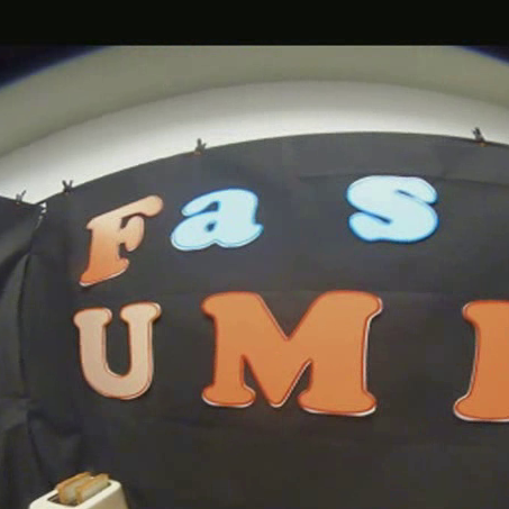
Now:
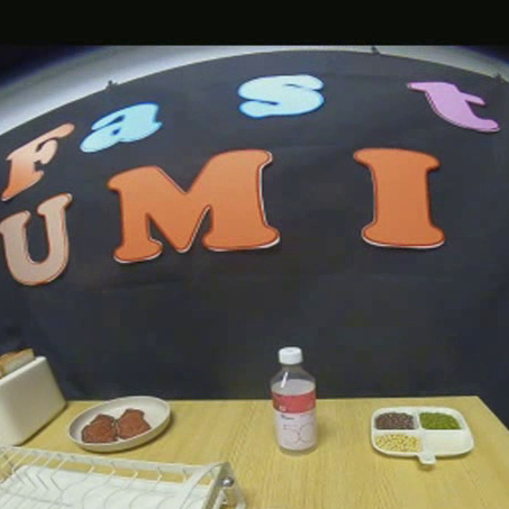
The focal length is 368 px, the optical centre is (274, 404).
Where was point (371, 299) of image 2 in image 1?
[449, 468]
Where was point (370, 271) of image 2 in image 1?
[453, 443]
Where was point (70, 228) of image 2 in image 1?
[156, 347]
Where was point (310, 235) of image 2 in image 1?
[405, 403]
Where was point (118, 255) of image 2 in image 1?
[207, 395]
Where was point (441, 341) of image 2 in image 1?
[502, 506]
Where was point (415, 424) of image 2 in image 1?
out of view
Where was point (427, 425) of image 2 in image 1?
out of view
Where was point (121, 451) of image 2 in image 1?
out of view
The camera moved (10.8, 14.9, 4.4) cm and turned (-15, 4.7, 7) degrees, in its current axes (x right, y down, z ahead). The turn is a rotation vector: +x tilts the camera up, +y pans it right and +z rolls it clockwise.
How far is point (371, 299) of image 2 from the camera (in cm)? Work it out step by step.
Match in image 1: (449, 468)
Lens distortion: too large to triangulate
Depth by eye ≈ 63.3 cm
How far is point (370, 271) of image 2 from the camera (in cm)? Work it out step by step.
Match in image 1: (453, 443)
Lens distortion: too large to triangulate
Depth by eye ≈ 60.5 cm
